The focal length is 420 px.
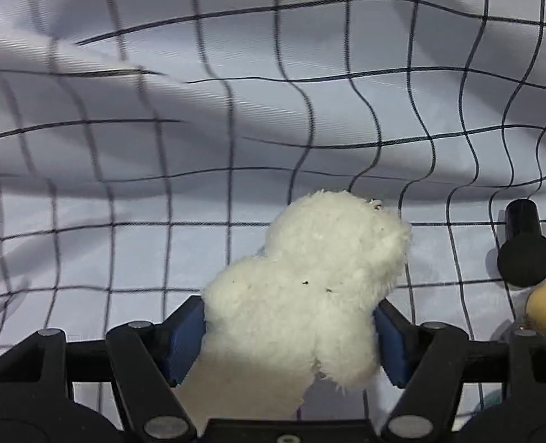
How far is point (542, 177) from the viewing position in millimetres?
266

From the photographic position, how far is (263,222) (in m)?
0.265

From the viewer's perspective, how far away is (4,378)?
2.86 inches

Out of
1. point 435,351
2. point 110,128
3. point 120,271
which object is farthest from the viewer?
point 120,271

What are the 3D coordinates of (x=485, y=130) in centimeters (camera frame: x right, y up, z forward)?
(13.6, 5.8, 23.7)

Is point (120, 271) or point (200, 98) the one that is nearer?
point (200, 98)

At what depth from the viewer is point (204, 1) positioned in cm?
16.7

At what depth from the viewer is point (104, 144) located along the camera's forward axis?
20.0 centimetres

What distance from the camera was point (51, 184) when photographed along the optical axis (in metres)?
0.222

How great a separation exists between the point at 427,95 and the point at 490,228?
0.383ft

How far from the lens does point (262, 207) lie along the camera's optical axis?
0.264m

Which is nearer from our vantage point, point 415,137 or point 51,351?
point 51,351

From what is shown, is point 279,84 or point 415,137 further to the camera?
point 415,137

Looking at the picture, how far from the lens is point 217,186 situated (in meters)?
0.244

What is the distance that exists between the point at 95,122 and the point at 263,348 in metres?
0.135

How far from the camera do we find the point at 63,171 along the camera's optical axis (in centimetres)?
21.4

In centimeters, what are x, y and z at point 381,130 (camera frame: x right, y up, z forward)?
(6.1, 5.1, 22.3)

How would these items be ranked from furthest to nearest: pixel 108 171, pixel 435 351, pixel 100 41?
pixel 108 171 → pixel 100 41 → pixel 435 351

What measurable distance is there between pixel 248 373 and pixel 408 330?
2.11 inches

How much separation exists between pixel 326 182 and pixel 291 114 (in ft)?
0.183

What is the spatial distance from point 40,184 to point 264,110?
141mm

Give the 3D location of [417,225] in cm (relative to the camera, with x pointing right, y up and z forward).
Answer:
(9.9, -0.3, 27.2)

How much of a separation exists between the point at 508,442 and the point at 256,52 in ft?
0.625
